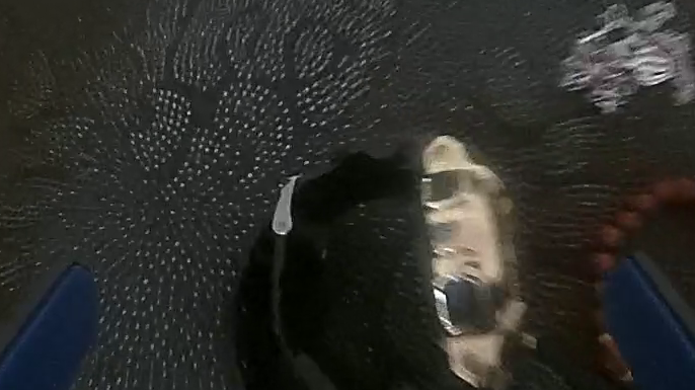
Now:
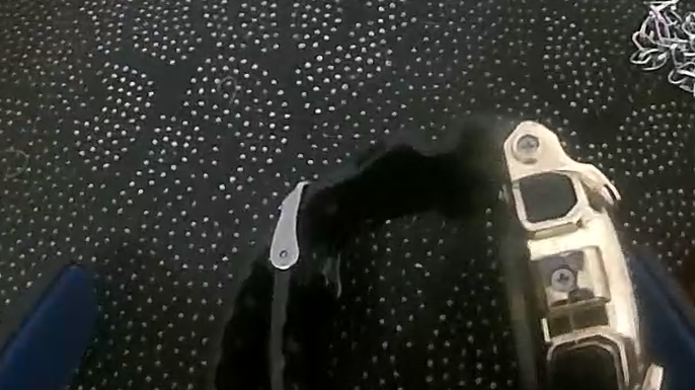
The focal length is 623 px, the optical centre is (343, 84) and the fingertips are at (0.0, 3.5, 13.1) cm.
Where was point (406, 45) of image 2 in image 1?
[382, 73]
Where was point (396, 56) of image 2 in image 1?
[374, 82]
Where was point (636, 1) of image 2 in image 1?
[570, 33]
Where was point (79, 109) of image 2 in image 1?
[134, 125]
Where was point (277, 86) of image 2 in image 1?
[283, 106]
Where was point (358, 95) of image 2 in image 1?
[343, 113]
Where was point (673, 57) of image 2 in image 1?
[595, 79]
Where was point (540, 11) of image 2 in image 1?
[490, 43]
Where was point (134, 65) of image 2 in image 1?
[175, 90]
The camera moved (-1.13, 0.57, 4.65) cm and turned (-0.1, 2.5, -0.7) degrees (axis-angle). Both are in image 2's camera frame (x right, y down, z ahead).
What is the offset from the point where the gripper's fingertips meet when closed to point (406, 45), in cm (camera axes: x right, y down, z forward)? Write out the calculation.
Match in image 1: (382, 73)
Lens distortion: small
Corrected for the turn = (382, 73) rotated by (0.1, -2.5, 0.7) degrees = (355, 72)
Parallax in x = 355 - 406 = -51 px
Pixels from centre = 355 - 343 = 12 px
Depth = (focal length · move right - pixels from centre · move ahead) / parallax = (623 · (-1.13) - 12 · 4.65) / (-51) = (-703.99 - 55.8) / (-51) = -759.79 / (-51) = 14.9 cm
Right of the camera = (x - centre x) · depth / focal length = (406 - 343) · 14.9 / 623 = 1.5 cm
Down from the camera = (y - centre y) · depth / focal length = (45 - 84) · 14.9 / 623 = -0.9 cm
From the fingertips = (right, down, depth) - fingertips = (1.5, -0.9, 14.9) - (0.0, 3.5, 13.1) = (1.5, -4.4, 1.8) cm
Between the fingers? no
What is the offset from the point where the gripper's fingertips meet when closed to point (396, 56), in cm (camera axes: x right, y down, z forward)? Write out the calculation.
Match in image 1: (374, 82)
Lens distortion: small
Corrected for the turn = (374, 82) rotated by (0.1, -2.5, 0.7) degrees = (347, 81)
Parallax in x = 347 - 396 = -49 px
Pixels from centre = 347 - 343 = 4 px
Depth = (focal length · move right - pixels from centre · move ahead) / parallax = (623 · (-1.13) - 4 · 4.65) / (-49) = (-703.99 - 18.6) / (-49) = -722.59 / (-49) = 14.7 cm
Right of the camera = (x - centre x) · depth / focal length = (396 - 343) · 14.7 / 623 = 1.3 cm
Down from the camera = (y - centre y) · depth / focal length = (56 - 84) · 14.7 / 623 = -0.7 cm
From the fingertips = (right, down, depth) - fingertips = (1.3, -0.7, 14.7) - (0.0, 3.5, 13.1) = (1.3, -4.2, 1.6) cm
Between the fingers? no
